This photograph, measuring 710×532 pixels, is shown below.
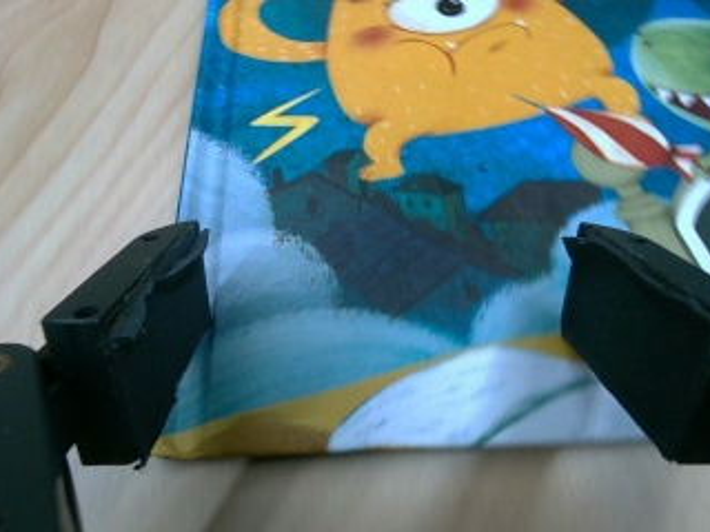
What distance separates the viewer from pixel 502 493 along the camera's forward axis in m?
0.092

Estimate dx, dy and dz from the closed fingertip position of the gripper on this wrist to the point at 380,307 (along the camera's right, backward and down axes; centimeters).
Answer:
(-0.5, 1.6, 0.2)

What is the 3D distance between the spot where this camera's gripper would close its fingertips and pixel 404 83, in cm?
5.5

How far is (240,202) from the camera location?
0.105 metres

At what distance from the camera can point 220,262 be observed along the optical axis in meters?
0.099

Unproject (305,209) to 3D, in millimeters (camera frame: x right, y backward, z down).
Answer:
(-11, -105, -12)

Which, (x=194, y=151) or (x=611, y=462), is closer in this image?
(x=611, y=462)

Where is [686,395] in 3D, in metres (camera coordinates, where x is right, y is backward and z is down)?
(0.045, -0.065, 0.018)

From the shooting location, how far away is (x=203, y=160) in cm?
11.4

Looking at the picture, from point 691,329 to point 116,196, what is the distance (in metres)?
0.120

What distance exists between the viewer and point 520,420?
8.8 centimetres

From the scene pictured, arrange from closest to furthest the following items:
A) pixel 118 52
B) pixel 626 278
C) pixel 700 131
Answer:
pixel 626 278, pixel 700 131, pixel 118 52

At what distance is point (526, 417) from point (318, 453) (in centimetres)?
3.9

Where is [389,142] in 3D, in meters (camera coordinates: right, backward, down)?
(0.008, -0.114, -0.029)

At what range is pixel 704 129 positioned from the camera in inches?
4.67

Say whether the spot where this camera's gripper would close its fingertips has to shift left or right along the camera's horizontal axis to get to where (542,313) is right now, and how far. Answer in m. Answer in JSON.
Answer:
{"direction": "right", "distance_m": 0.027}

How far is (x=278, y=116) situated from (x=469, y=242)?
55mm

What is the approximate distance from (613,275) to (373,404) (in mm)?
47

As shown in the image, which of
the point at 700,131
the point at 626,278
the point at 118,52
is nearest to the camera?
the point at 626,278

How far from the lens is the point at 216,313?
94 millimetres

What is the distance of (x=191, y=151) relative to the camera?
0.122m

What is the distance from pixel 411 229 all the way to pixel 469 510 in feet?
0.187

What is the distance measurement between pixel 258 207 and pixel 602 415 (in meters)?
0.080

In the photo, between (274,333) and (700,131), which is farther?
(700,131)

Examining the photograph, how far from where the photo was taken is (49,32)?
0.142 metres

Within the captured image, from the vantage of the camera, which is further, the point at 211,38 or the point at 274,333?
the point at 211,38

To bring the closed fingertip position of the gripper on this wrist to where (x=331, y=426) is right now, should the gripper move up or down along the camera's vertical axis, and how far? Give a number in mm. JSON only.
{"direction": "down", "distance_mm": 23}
